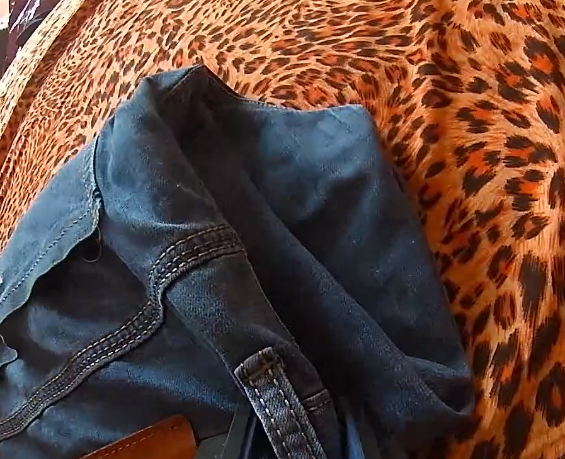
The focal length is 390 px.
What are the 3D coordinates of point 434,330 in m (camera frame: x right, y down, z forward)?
(0.046, 0.029, 0.108)

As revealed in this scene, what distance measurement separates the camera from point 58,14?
1.434ft

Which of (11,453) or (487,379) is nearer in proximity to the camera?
(487,379)

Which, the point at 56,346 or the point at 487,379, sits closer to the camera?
the point at 487,379

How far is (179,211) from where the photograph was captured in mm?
111

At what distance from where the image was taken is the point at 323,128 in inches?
5.56

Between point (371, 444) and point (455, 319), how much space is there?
0.182 ft

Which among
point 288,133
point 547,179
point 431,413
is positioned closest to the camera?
point 431,413

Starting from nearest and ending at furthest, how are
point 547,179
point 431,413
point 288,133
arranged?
point 431,413
point 547,179
point 288,133

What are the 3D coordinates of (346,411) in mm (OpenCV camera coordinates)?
(17, 48, 93)

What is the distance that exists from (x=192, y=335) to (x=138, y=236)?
3.4 cm

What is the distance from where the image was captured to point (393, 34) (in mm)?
168

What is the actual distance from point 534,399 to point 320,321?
0.074 metres

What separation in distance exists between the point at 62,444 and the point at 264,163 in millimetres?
137

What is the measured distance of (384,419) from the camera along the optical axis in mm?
96

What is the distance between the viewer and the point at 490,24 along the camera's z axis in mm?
147

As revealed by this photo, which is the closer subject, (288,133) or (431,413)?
(431,413)

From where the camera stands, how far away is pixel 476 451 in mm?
96

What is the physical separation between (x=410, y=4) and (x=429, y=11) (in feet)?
0.041

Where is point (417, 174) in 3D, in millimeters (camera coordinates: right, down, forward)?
(50, -22, 139)

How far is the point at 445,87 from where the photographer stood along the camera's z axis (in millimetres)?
146

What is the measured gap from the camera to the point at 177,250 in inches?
4.13

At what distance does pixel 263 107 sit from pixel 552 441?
16.4 centimetres
